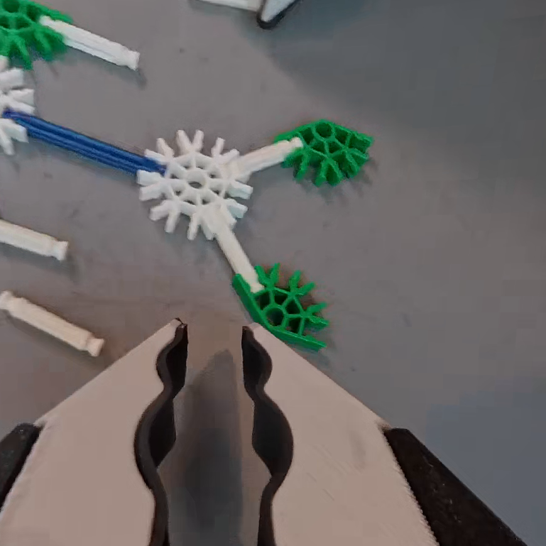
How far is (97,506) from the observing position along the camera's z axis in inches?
2.78

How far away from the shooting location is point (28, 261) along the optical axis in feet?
0.519

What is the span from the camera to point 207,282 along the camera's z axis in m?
0.174

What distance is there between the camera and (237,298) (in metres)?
0.175

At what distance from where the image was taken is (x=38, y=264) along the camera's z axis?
159mm

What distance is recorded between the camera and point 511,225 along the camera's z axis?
223mm

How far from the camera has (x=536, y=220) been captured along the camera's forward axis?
228mm

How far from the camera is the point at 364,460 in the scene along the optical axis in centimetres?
8.5

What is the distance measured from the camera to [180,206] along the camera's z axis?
0.579ft
